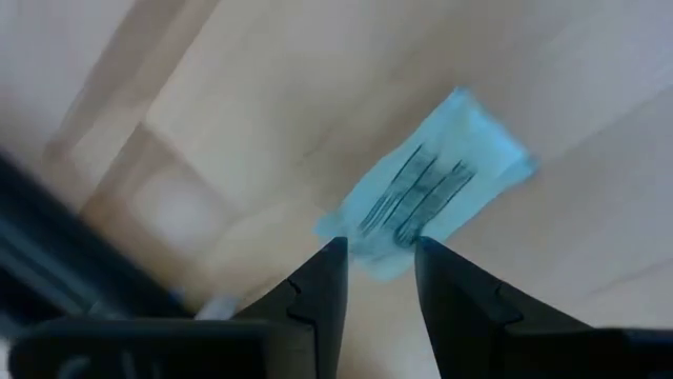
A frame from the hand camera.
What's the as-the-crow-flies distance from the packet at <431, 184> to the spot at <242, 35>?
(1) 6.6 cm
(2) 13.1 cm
1
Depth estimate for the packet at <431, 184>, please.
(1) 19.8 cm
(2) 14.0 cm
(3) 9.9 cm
3
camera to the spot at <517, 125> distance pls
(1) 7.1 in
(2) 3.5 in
2
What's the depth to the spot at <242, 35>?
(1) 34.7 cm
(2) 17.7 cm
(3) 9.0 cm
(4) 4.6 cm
3
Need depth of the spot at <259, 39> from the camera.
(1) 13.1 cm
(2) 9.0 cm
2
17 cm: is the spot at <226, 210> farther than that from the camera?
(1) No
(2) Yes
1
